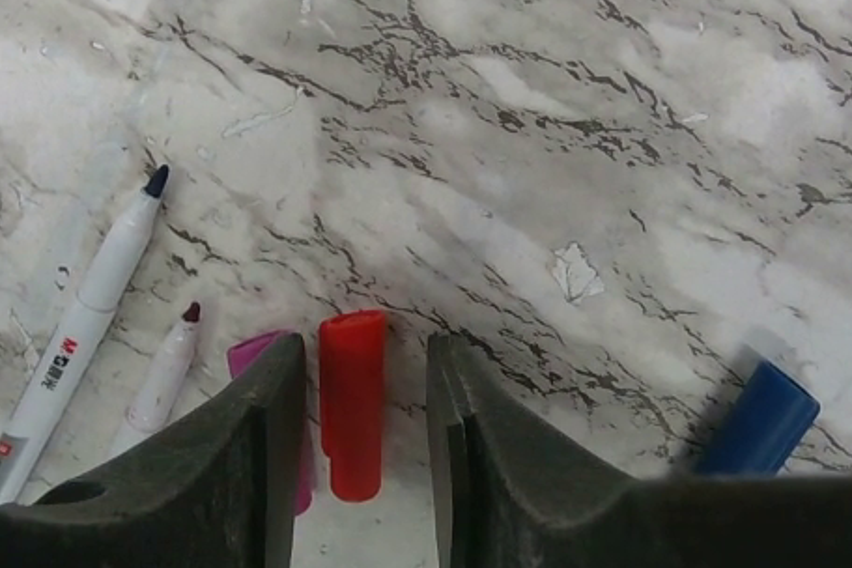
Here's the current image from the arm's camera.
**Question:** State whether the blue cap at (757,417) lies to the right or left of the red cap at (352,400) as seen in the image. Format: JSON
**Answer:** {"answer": "right"}

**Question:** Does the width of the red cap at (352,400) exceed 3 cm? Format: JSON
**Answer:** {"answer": false}

